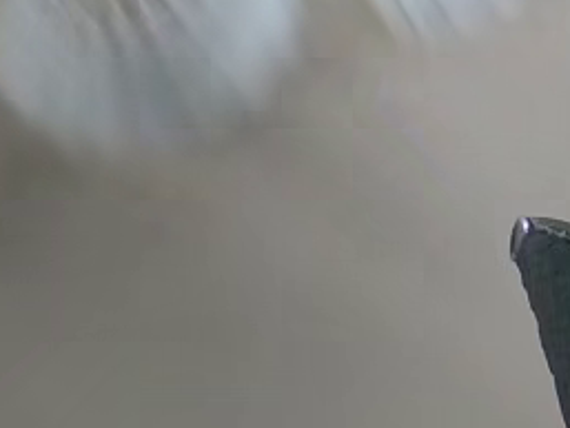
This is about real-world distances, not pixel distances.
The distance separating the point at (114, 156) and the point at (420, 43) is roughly 7.2 centimeters.
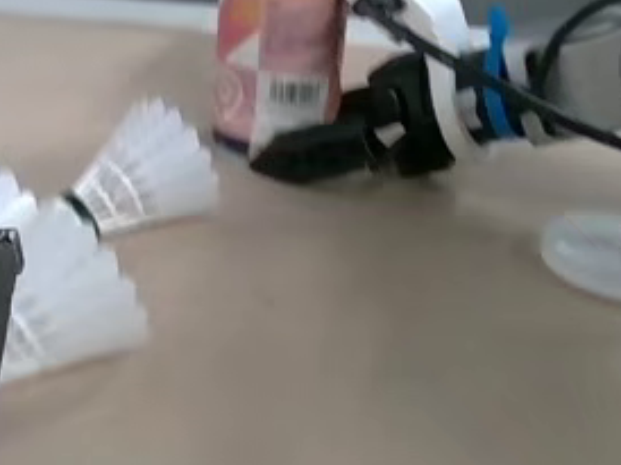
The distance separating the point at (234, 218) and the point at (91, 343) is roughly 12.0 centimeters.
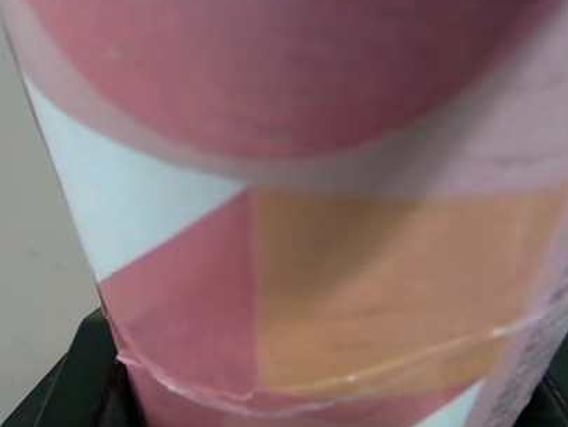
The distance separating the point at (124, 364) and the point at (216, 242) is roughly 2.5 centimeters.
